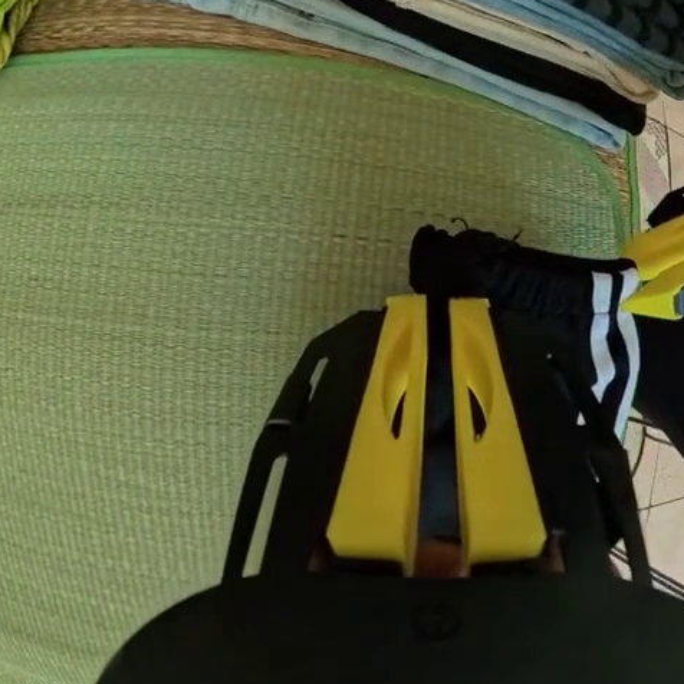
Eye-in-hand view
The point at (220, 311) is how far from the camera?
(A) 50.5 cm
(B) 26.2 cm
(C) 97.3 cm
(B) 26.2 cm
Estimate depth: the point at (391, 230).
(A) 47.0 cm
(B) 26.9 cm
(B) 26.9 cm
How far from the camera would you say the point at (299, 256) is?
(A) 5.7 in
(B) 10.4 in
(B) 10.4 in
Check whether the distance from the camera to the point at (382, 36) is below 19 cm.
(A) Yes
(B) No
(B) No
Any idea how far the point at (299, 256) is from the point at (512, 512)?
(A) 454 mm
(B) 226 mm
(B) 226 mm
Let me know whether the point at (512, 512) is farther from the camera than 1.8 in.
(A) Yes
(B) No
(A) Yes
